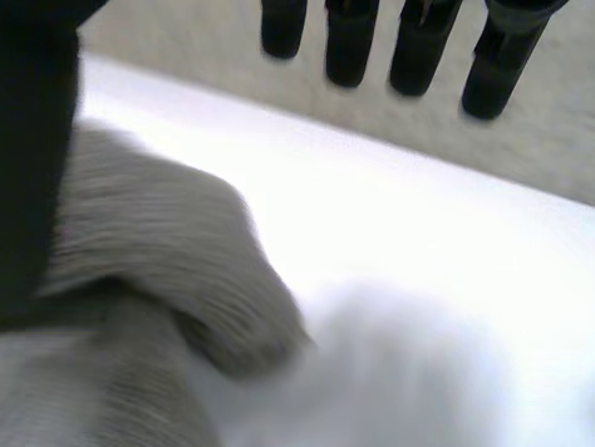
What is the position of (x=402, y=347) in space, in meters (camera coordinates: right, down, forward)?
(0.077, 0.092, 0.369)

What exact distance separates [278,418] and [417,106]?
0.41 metres

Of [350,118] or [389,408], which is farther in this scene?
[350,118]

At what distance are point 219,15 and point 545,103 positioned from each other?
1.396ft

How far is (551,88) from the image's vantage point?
1.709 feet

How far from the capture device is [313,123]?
621 mm

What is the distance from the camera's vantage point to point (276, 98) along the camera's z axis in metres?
0.68

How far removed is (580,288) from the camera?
0.43 m

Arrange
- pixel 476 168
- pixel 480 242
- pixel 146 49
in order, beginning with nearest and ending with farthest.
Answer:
pixel 480 242
pixel 476 168
pixel 146 49

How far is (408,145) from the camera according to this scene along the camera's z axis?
0.61m

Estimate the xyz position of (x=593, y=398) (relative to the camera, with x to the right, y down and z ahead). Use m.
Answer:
(0.204, 0.121, 0.349)

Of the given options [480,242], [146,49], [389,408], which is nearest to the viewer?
[389,408]

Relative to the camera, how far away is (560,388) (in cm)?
35.4

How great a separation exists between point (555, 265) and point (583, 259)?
0.03 m

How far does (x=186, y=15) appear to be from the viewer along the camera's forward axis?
710mm

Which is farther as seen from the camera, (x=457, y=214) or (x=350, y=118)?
(x=350, y=118)

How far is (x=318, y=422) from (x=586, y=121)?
40.7 cm

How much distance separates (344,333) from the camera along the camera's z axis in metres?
0.37

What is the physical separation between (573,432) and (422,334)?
0.11 m

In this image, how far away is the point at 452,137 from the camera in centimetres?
58.2

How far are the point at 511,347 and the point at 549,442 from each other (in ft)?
0.24

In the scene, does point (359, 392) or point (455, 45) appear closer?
point (359, 392)

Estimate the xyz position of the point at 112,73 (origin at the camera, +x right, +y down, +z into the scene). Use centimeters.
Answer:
(-27.5, -22.3, 72.6)
